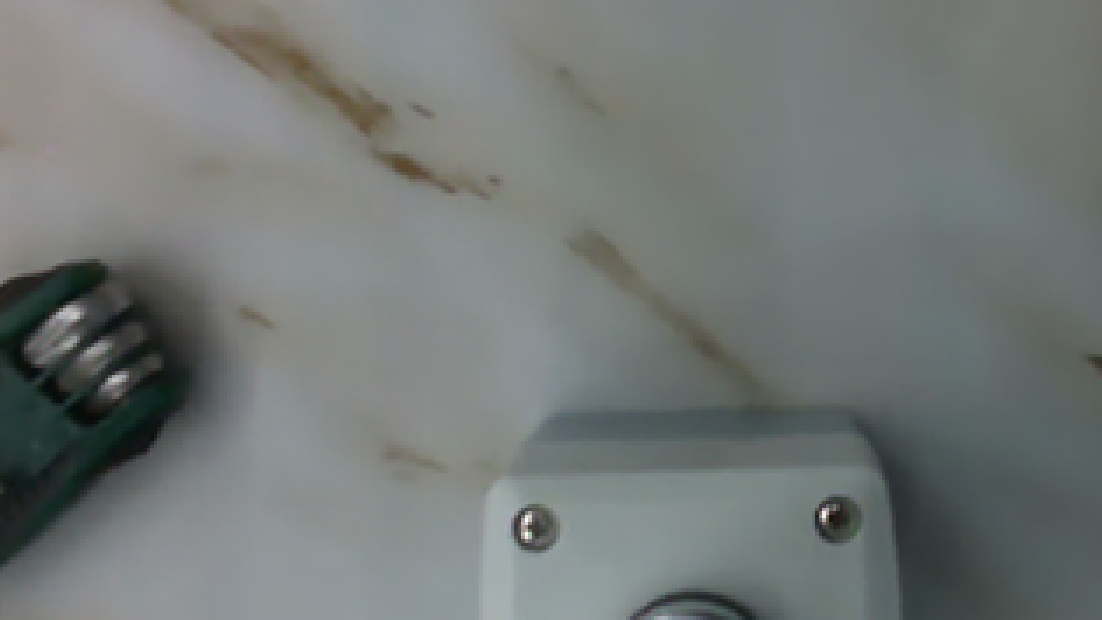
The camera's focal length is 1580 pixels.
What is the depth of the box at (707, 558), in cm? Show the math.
Real span ≈ 6.9 cm
Endpoints: (481, 558), (897, 558)
Span in pixels = 897 - 481 = 416 px
Distance from the camera = focal length · real span / span in pixels = 1580 · 6.9 / 416 = 26.2 cm
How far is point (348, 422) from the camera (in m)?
0.336
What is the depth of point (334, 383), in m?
0.335
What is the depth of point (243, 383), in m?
0.336
